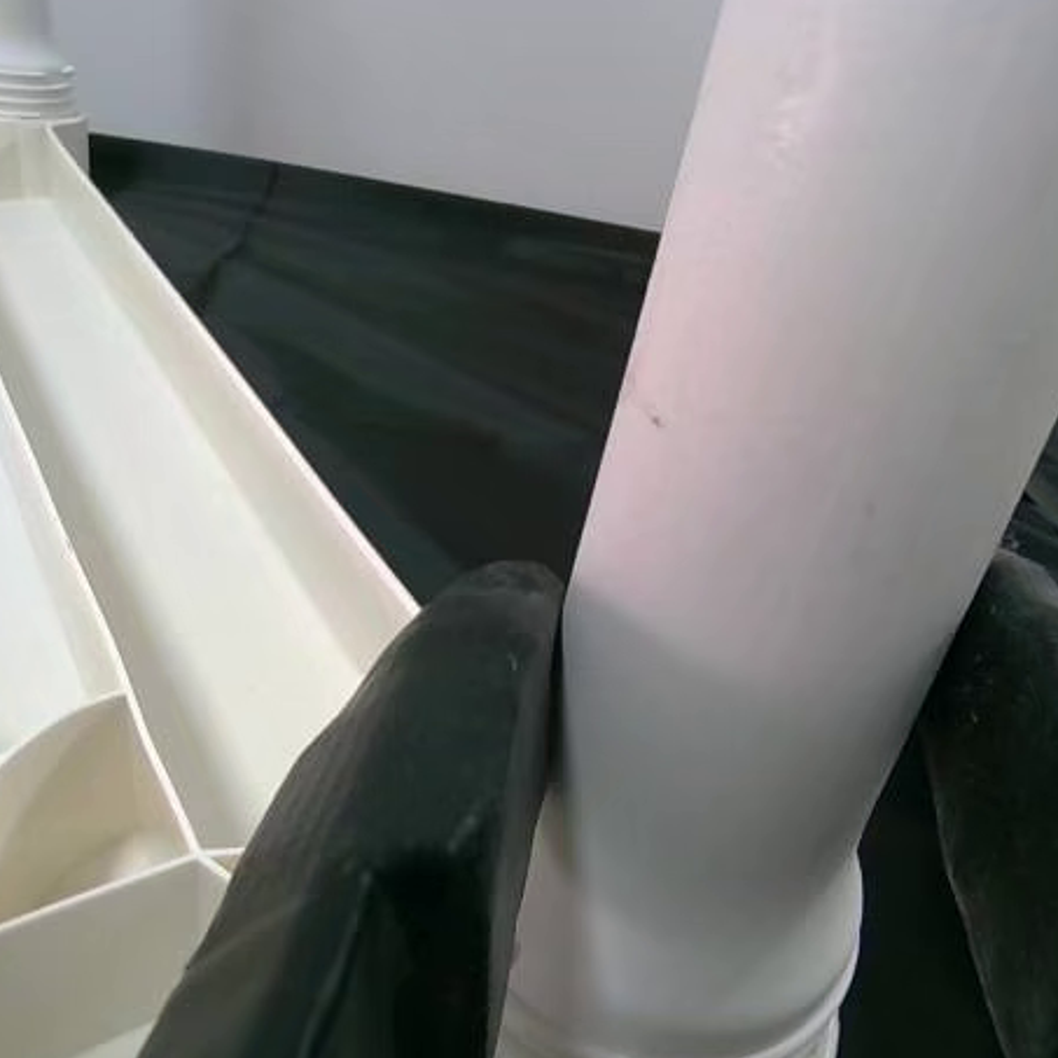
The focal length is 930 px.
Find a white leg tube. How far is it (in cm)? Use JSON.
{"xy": [933, 145], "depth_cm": 6.0}
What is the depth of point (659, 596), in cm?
7.3
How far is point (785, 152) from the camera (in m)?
0.063
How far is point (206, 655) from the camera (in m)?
0.195
